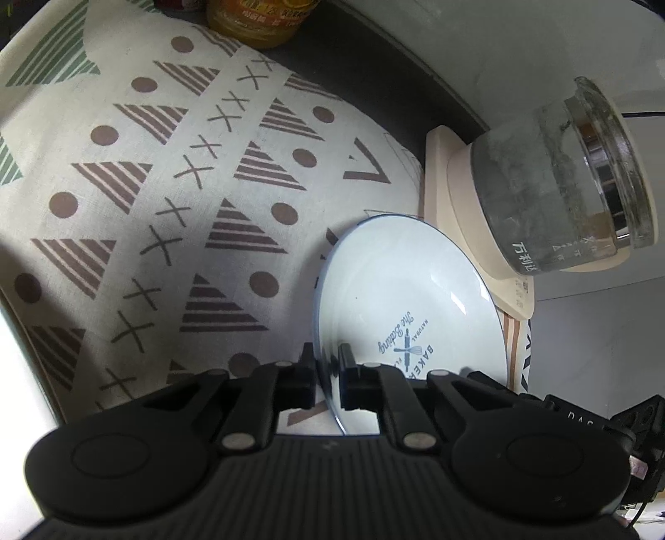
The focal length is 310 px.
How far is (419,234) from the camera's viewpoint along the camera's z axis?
0.201 metres

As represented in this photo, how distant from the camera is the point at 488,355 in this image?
0.691 feet

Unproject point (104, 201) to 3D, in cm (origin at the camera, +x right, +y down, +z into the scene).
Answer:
(-11.4, -3.8, 12.2)

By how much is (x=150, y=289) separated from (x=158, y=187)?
5.4 centimetres

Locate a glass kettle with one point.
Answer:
(565,174)

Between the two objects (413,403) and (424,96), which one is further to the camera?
(424,96)

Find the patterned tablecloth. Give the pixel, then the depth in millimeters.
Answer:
(136, 187), 133 millimeters

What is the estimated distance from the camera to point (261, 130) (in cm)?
18.1

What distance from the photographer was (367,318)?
18.1 centimetres

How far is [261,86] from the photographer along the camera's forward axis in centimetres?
18.6

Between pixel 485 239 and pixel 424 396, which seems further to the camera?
pixel 485 239

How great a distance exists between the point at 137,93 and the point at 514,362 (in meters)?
0.450

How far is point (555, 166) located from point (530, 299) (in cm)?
21.0

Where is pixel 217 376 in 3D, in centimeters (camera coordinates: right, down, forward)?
(-3.6, 3.1, 9.0)

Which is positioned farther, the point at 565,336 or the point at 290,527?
the point at 565,336

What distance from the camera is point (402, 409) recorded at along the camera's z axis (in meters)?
0.073

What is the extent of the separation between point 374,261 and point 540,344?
2.931 feet

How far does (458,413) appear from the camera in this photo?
0.069m

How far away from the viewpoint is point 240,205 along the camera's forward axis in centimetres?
16.6

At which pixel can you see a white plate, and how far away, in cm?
(399, 286), 20.0 cm
